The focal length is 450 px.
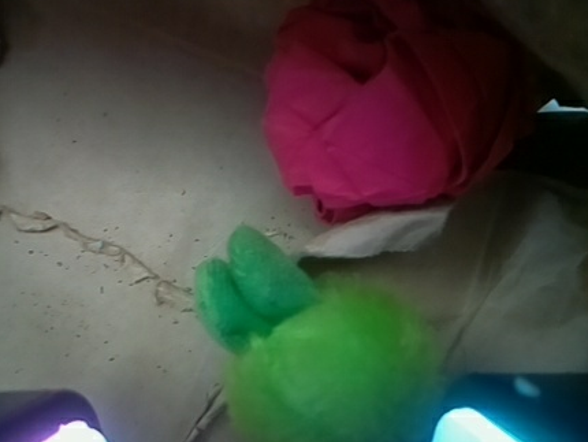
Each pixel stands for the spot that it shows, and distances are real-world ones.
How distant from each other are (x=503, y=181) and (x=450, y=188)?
0.133 ft

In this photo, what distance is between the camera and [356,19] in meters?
0.092

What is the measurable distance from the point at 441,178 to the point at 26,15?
123 mm

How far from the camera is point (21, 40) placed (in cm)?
12.5

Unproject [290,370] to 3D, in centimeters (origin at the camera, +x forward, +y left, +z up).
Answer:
(7.7, 0.0, -2.6)

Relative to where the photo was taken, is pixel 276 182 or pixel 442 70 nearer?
pixel 442 70

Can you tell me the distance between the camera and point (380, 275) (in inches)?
4.77

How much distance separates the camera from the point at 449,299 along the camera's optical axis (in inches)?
4.72

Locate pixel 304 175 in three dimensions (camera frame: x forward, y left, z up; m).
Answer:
(0.094, -0.002, 0.009)

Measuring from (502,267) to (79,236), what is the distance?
113 mm

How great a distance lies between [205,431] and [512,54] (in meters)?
0.115

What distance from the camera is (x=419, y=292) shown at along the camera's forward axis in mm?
121

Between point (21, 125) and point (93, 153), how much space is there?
0.076 feet

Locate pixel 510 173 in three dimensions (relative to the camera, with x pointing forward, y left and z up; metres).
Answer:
(0.121, -0.056, 0.013)

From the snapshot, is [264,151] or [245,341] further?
[264,151]

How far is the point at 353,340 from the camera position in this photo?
79 millimetres

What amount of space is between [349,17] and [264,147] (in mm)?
43

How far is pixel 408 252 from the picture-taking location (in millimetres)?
121

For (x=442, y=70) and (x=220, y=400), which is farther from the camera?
(x=220, y=400)

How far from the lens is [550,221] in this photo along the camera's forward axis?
111mm

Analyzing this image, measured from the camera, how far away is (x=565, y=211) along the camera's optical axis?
10.9 cm
